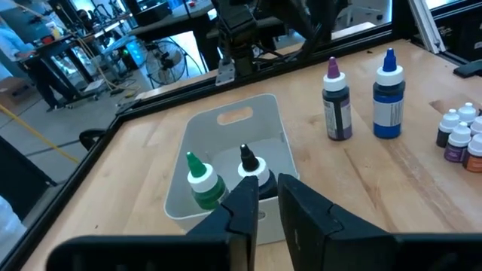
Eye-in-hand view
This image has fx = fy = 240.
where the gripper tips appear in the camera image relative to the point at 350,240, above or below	above
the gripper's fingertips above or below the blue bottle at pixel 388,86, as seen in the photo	below
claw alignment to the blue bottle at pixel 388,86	16.0 cm right and 1.6 cm up
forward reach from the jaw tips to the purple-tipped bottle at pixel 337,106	21.8 cm
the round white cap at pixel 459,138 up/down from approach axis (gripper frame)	3.1 cm down
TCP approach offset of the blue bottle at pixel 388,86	19.1 cm
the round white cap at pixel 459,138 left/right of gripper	right
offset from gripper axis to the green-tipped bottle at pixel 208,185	4.4 cm left and 6.7 cm down
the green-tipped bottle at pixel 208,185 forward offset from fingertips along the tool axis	10.7 cm
